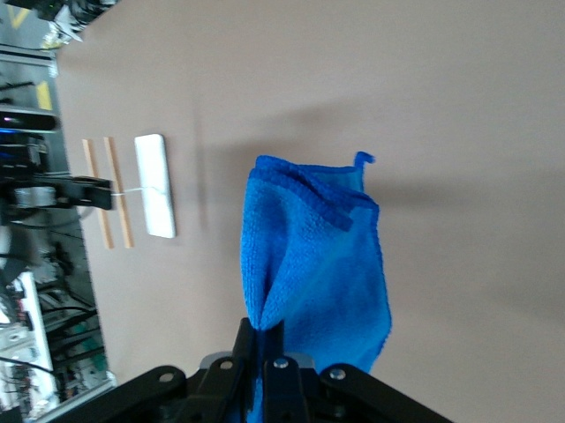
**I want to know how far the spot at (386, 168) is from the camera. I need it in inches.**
17.5 inches.

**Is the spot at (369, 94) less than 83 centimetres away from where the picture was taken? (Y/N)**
Y.

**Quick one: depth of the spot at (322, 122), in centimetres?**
49.6 centimetres.

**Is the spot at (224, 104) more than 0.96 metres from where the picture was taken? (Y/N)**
N.

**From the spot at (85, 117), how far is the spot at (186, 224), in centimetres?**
56.1 centimetres.

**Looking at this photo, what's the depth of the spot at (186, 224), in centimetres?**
77.3 centimetres.

